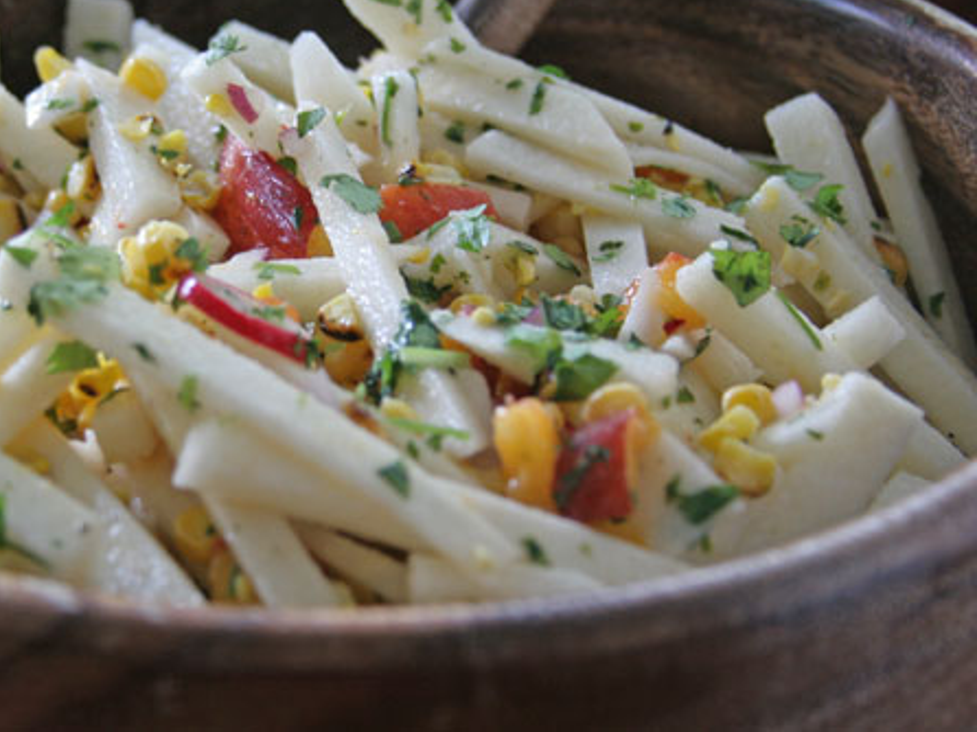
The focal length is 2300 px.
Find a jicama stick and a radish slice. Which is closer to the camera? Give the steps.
Jicama stick: pixel (916, 229), depth ≈ 42.4 cm
Radish slice: pixel (244, 314), depth ≈ 35.1 cm
Compare the depths: 35.1 < 42.4
Closer to the camera: radish slice
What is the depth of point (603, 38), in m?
0.48
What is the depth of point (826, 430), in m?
0.35
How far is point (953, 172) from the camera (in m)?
0.42
